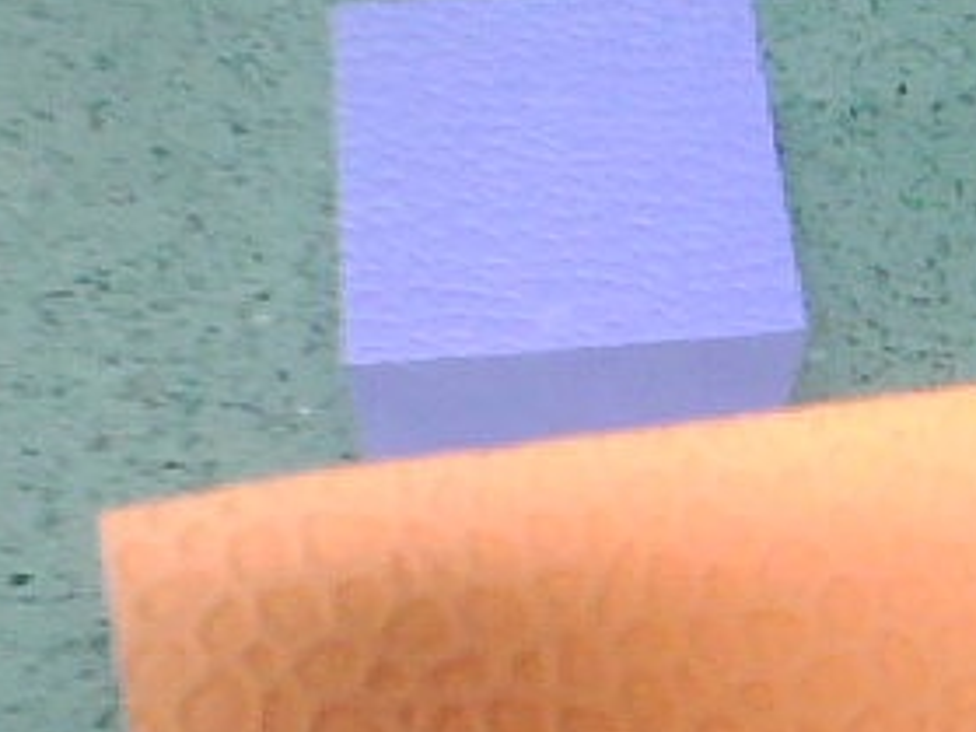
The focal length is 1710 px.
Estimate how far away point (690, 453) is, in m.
0.105
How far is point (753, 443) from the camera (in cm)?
10.6
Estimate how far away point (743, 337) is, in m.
0.221
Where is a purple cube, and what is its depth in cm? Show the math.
Pixel: (557, 162)
Opposite edges: (340, 234), (781, 182)
Apparent size = sqrt((781 - 340)^2 + (234 - 182)^2) = 444 px
True size ≈ 5.9 cm
Distance = focal length * true size / apparent size = 1710 * 5.9 / 444 = 22.7 cm
